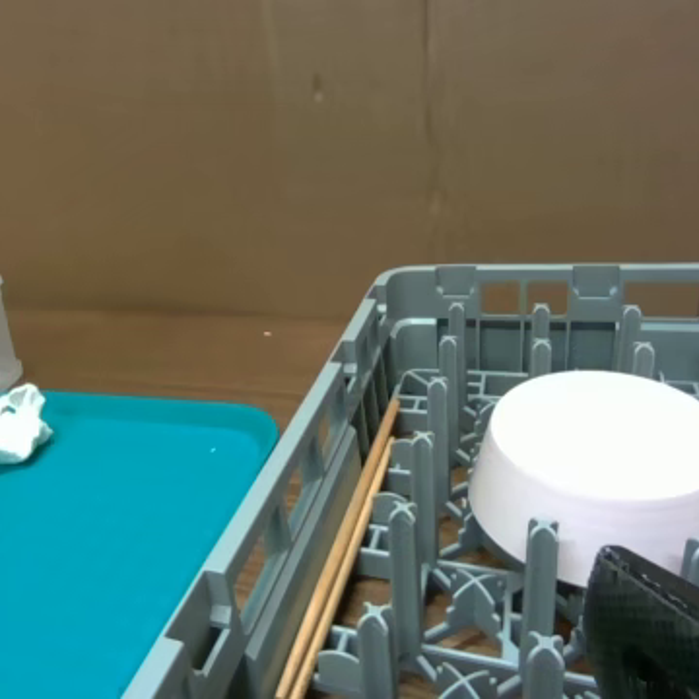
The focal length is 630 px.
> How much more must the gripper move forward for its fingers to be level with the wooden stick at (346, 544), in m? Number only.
0.18
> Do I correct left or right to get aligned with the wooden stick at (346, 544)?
right
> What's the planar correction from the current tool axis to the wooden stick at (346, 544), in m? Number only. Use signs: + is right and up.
[0.03, -0.15]
